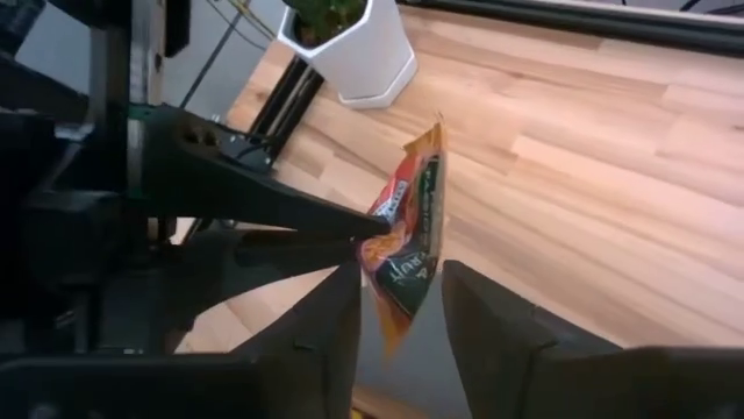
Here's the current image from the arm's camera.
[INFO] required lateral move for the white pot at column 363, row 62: left
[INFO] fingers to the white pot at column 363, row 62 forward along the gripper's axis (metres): 0.385
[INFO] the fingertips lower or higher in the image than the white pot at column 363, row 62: lower
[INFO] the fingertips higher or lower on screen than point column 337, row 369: higher
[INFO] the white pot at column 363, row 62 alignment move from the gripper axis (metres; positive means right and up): (-0.018, 0.064)
